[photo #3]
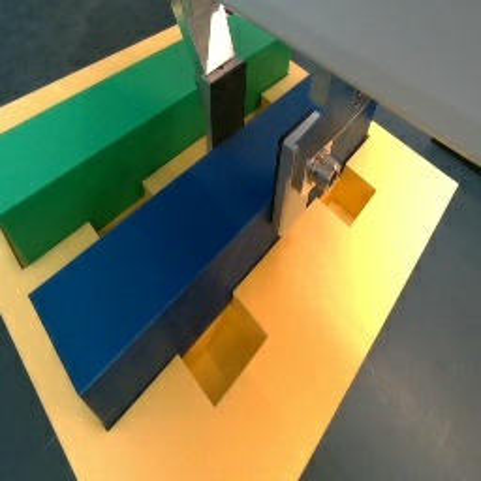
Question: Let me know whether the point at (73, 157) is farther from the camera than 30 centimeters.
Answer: No

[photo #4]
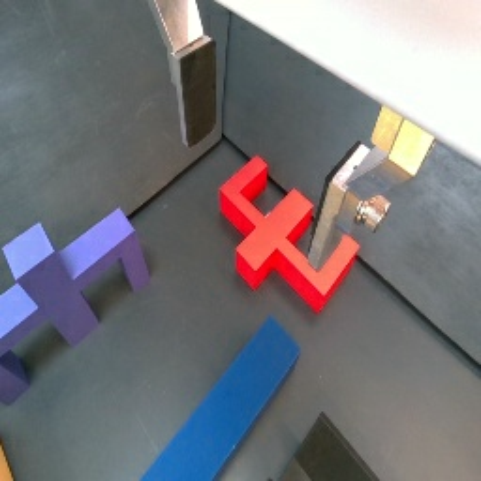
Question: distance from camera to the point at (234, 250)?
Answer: 35.3 centimeters

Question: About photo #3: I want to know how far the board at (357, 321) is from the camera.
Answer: 13.7 centimeters

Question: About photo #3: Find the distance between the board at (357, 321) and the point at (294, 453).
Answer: 5.5 centimeters

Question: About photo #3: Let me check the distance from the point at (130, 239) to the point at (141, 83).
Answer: 8.2 centimeters

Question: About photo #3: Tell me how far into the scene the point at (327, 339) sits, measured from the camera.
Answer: 13.2 centimeters

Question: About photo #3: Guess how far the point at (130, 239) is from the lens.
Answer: 11.4 centimeters

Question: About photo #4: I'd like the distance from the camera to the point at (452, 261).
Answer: 29.1 centimeters

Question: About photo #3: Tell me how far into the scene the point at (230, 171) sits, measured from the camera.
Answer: 13.6 centimeters

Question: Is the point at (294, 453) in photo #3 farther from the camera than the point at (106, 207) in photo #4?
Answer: No

